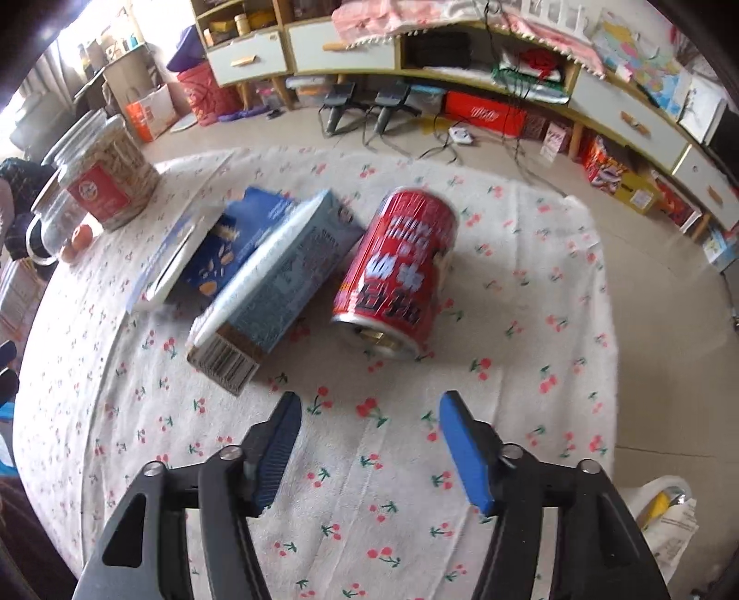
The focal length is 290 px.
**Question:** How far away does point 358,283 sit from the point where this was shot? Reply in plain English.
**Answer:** Looking through the camera, point 358,283 is about 12.8cm away.

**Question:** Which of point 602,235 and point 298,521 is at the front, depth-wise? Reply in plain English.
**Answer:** For point 602,235 versus point 298,521, closer to the camera is point 298,521.

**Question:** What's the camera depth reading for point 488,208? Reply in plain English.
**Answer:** Seen from the camera, point 488,208 lies at a depth of 19.6cm.

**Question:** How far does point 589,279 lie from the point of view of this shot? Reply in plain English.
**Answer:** In camera coordinates, point 589,279 has a depth of 17.6cm.

